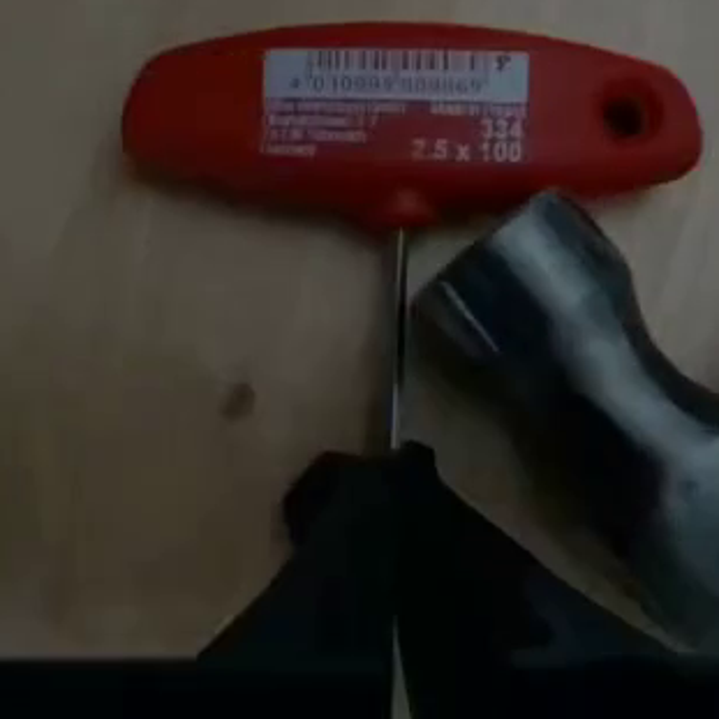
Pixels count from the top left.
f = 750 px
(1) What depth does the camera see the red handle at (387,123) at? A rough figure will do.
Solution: 10 cm.
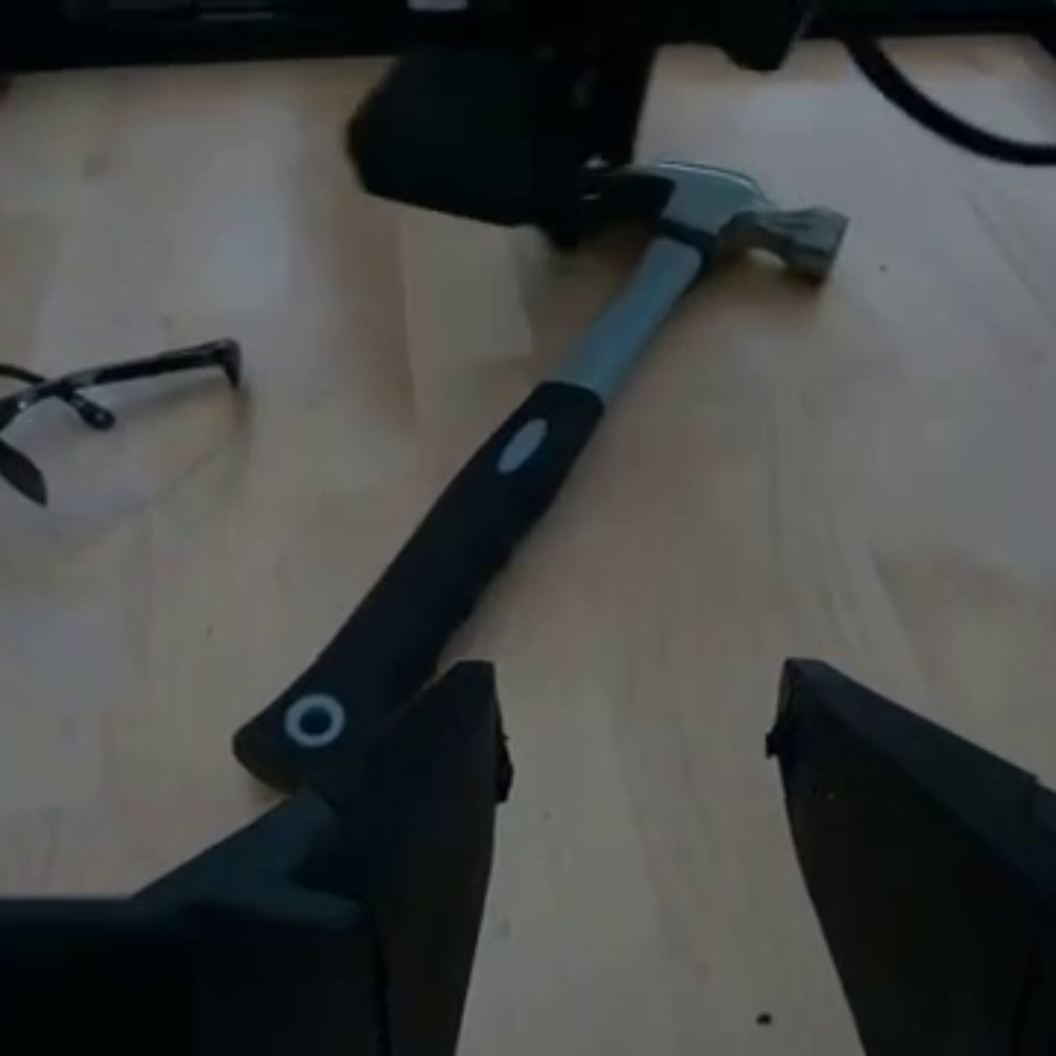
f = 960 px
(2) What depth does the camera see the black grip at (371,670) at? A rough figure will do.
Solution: 24 cm.
